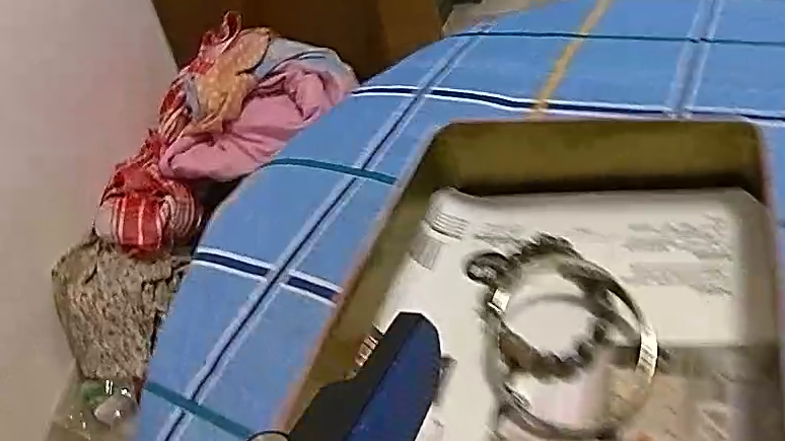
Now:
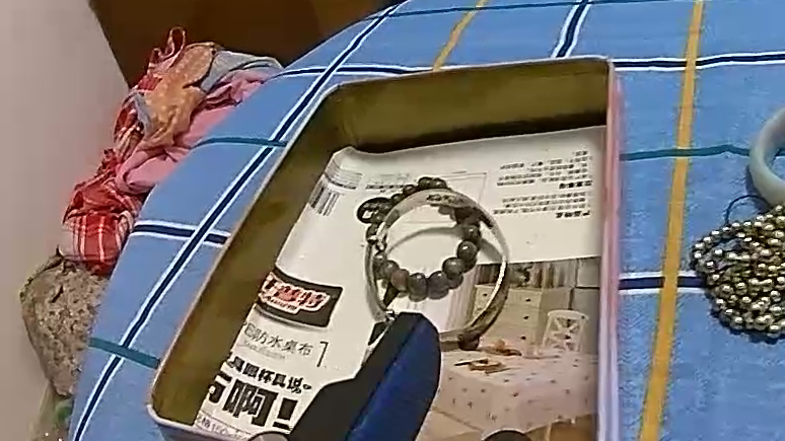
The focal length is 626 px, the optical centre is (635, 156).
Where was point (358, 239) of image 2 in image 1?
[471, 302]
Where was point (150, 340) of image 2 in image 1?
[224, 398]
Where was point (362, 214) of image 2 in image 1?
[472, 270]
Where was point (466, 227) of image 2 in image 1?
[597, 300]
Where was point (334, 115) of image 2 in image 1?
[440, 154]
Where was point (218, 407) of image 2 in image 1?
out of view
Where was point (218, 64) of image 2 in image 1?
[273, 52]
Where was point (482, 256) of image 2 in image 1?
[617, 335]
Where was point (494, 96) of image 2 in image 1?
[625, 150]
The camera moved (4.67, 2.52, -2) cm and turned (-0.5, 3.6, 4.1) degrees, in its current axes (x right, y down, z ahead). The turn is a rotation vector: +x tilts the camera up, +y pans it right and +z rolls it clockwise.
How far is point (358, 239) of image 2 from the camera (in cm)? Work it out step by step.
In image 1: (471, 302)
Lens distortion: too large to triangulate
Depth ≈ 26.5 cm
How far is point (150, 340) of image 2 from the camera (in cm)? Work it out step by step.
In image 1: (224, 398)
Lens distortion: too large to triangulate
Depth ≈ 20.8 cm
